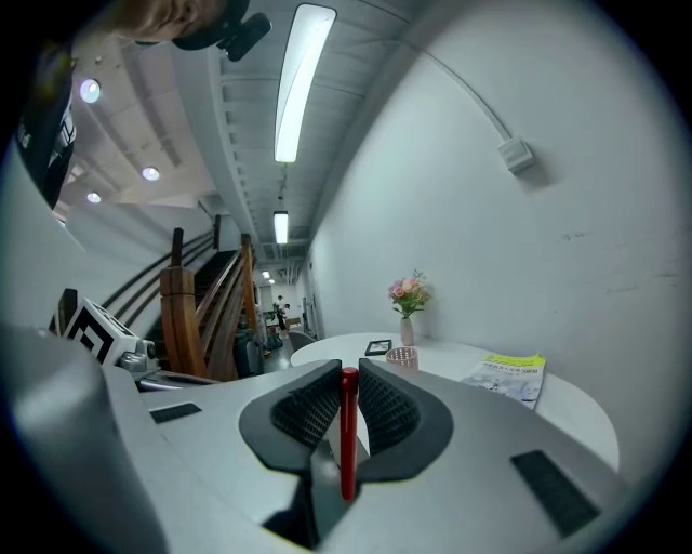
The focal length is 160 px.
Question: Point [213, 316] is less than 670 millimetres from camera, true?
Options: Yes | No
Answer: No

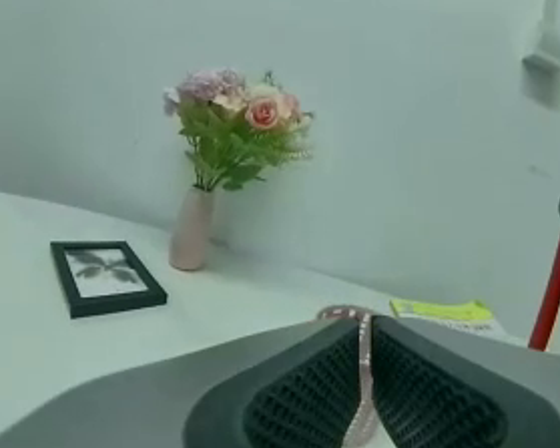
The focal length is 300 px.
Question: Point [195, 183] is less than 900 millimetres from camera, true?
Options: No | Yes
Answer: Yes

